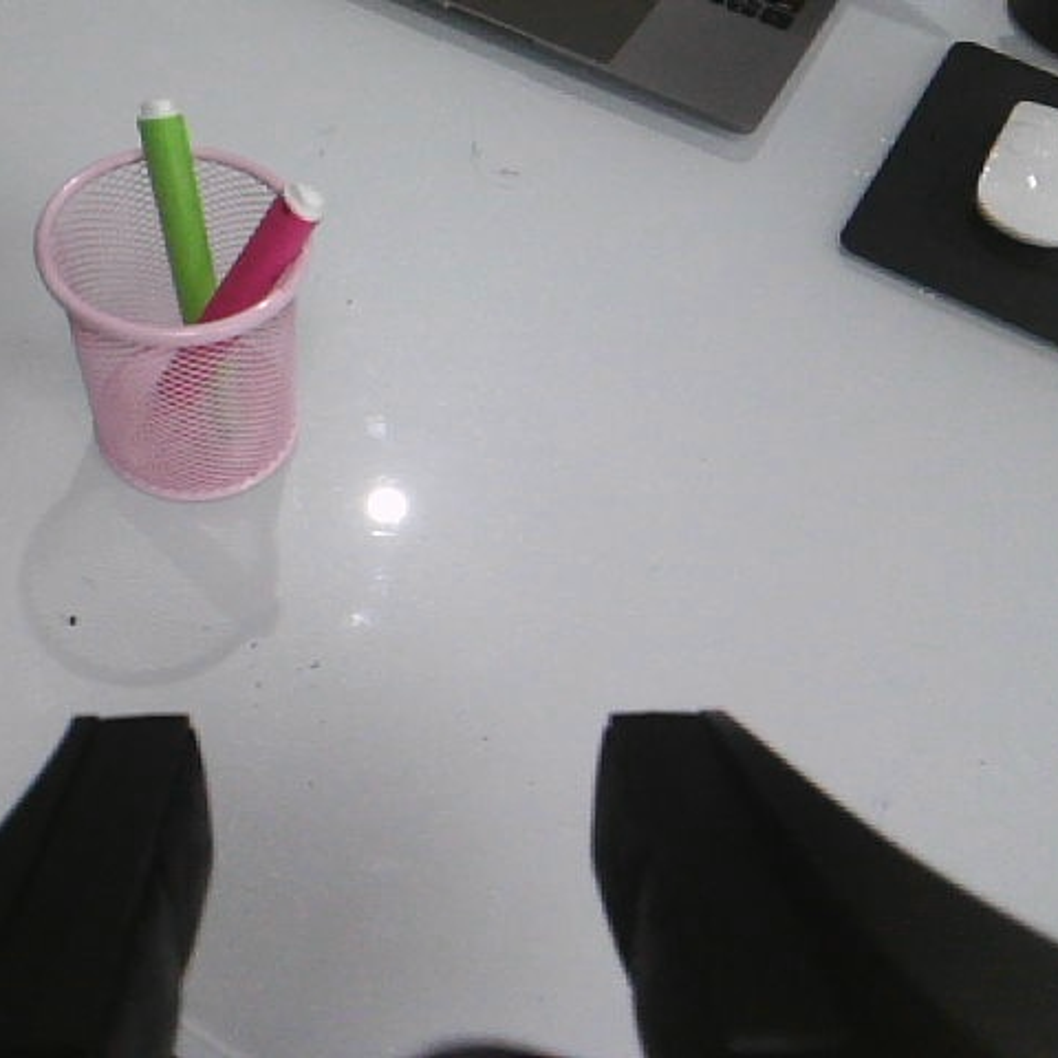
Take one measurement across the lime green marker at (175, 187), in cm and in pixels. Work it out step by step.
True span ≈ 6.9 cm
Opposite edges: (156, 102), (202, 309)
Apparent span = √((202 - 156)² + (309 - 102)²) = 212 px
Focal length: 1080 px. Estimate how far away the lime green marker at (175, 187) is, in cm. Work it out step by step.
Distance from the camera = focal length · true span / apparent span = 1080 · 6.9 / 212 = 35.2 cm
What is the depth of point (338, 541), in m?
0.41
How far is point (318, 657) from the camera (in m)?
0.39
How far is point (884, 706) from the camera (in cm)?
39.2
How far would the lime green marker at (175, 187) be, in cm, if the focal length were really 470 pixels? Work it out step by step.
Distance from the camera = focal length · true span / apparent span = 470 · 6.9 / 212 = 15.3 cm
